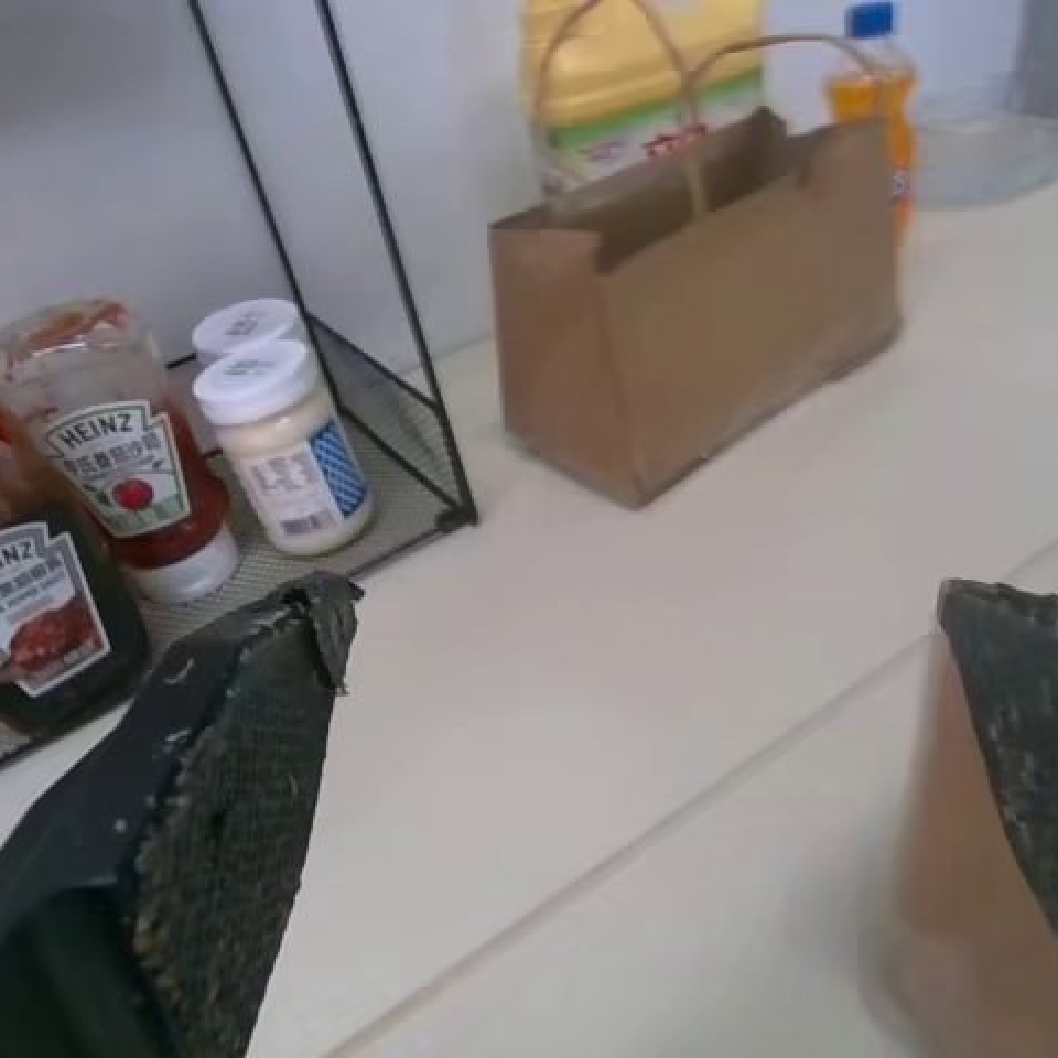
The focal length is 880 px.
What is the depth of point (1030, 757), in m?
0.084
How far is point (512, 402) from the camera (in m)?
0.477
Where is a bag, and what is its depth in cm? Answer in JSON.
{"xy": [646, 351], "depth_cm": 39.7}
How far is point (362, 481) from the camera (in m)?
0.458
